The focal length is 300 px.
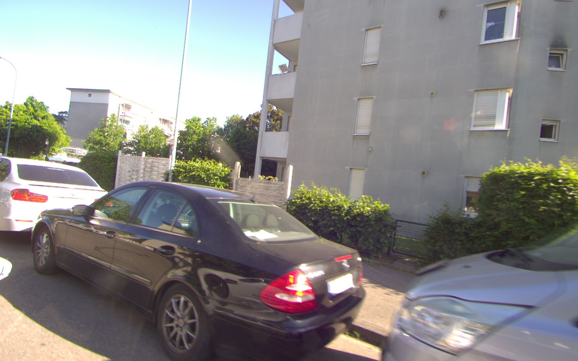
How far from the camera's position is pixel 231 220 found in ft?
14.0

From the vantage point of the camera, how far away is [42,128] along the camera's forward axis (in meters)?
26.0

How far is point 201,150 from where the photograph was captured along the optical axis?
1675 inches

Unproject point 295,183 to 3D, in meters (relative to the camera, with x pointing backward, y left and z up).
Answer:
(-13.34, -0.21, 0.22)

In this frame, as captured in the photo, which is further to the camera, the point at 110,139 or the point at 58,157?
the point at 110,139

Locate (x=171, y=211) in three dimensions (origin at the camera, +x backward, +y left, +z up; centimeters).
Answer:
(-333, 133, -25)

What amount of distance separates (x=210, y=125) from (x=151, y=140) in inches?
673

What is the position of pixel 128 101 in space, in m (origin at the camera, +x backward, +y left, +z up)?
(-66.60, 36.33, 18.73)

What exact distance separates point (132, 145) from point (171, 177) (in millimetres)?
55342

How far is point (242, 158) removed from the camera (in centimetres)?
2054

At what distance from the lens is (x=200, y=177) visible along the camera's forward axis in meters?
9.47

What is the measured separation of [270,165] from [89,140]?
1949 inches

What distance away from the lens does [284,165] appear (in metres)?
16.2

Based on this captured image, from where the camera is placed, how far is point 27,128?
25905mm

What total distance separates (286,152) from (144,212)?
10.9 metres

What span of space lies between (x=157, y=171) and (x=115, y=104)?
63.5m

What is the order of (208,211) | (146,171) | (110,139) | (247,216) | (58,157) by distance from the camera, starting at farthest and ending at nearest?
(110,139) → (58,157) → (146,171) → (247,216) → (208,211)

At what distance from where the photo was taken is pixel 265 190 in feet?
27.6

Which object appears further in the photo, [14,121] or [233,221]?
[14,121]

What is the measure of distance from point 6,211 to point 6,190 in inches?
16.0

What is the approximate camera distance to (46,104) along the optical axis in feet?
89.9

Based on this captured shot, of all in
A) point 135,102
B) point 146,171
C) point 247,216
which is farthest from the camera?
point 135,102
